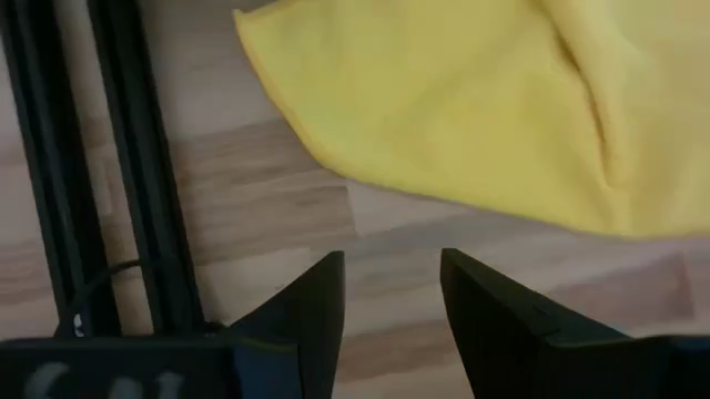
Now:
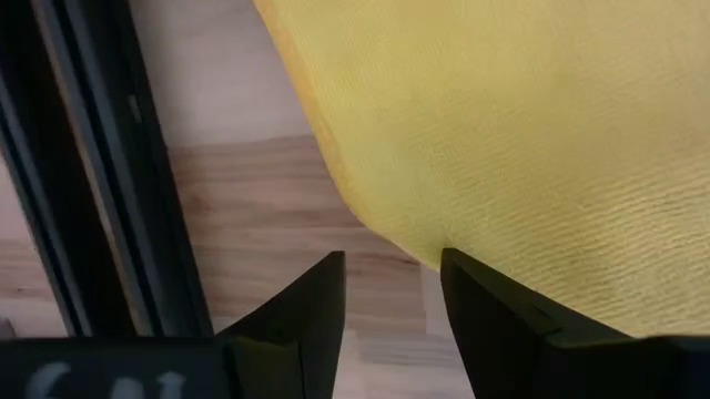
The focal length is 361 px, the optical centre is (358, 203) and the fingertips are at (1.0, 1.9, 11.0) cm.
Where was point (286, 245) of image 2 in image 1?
[256, 194]
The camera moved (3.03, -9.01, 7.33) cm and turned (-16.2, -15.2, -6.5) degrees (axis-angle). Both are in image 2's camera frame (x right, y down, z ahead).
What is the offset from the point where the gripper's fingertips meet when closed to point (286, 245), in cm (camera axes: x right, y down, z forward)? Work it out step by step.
Same point in image 1: (256, 194)
Lens distortion: small
Corrected for the turn = (256, 194) rotated by (16.2, 15.2, 6.5) degrees = (360, 84)
Disparity in y = 84 - 245 = -161 px
Pixels from centre = 84 - 203 = -119 px
Depth = (focal length * move down - pixels from centre * move ahead) / disparity = (361 * (-9.01) - (-119) * 7.33) / (-161) = (-3252.61 - (-872.27)) / (-161) = -2380.34 / (-161) = 14.8 cm
Right of the camera = (x - centre x) * depth / focal length = (286 - 358) * 14.8 / 361 = -3.0 cm
Down from the camera = (y - centre y) * depth / focal length = (245 - 203) * 14.8 / 361 = 1.7 cm
Offset = (right, down, depth) - fingertips = (-3.0, 1.7, 14.8) - (1.0, 1.9, 11.0) = (-4.0, -0.2, 3.8) cm
Between the fingers? no
